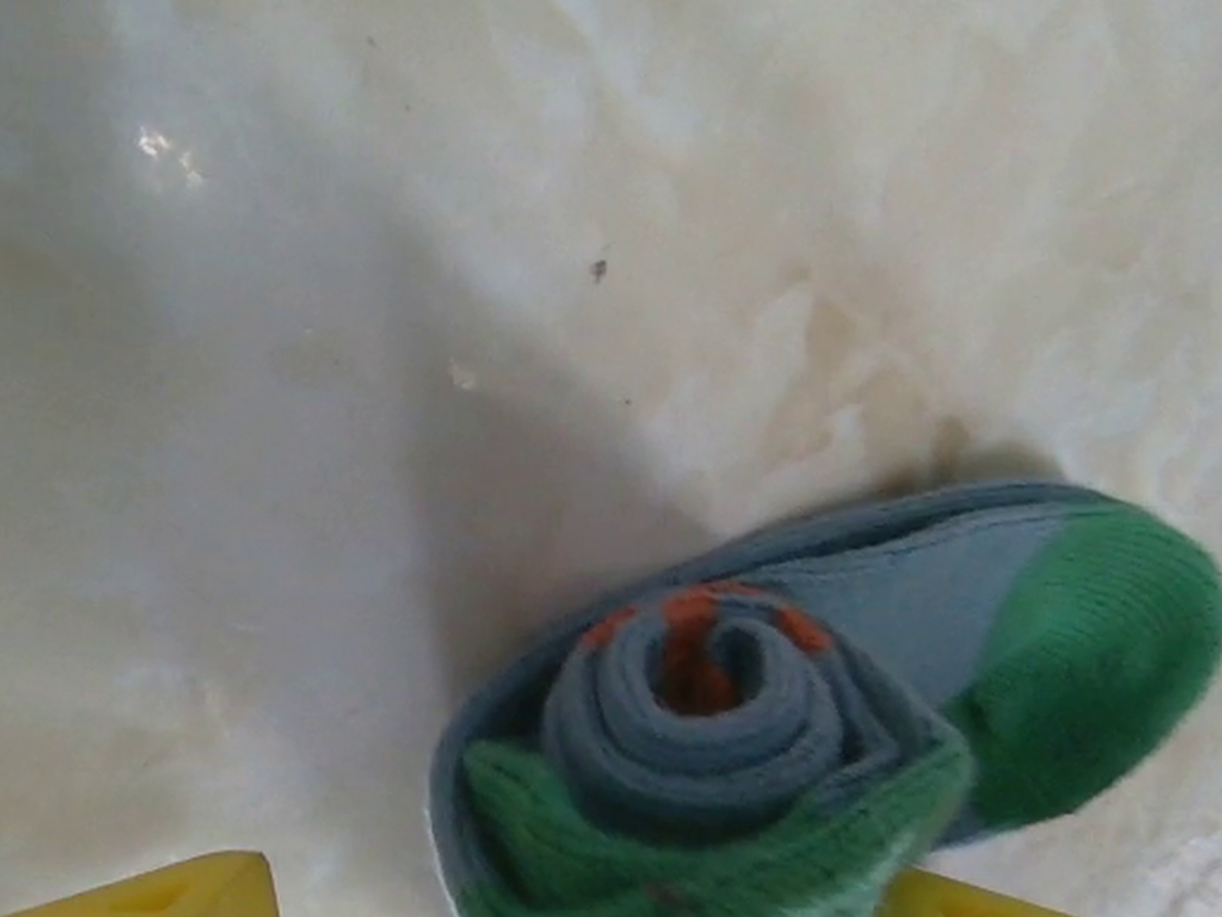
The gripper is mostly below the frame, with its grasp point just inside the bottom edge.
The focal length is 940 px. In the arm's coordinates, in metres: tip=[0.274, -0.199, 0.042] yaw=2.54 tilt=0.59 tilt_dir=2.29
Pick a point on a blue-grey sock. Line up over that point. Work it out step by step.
Blue-grey sock: pixel (760, 796)
Going straight down, the gripper lands at: (560, 907)
Offset right in the picture ≈ 0.016 m
Offset up in the picture ≈ 0.015 m
Picture right, in the arm's axes = (cos(yaw), sin(yaw)) = (cos(2.54), sin(2.54)) = (-0.824, 0.566)
Picture up, in the arm's axes = (-sin(yaw), cos(yaw)) = (-0.566, -0.824)
Move = offset right × picture right + offset up × picture up = 0.016 × (-0.824, 0.566) + 0.015 × (-0.566, -0.824) = (-0.022, -0.003) m
Goal = tip + move = (0.274, -0.199) + (-0.022, -0.003) = (0.252, -0.202) m
Distance to move = √((-0.022)² + (-0.003)²) = 0.022 m
Lined up already (within 0.02 m)? 0.022 ≥ 0.02, so no
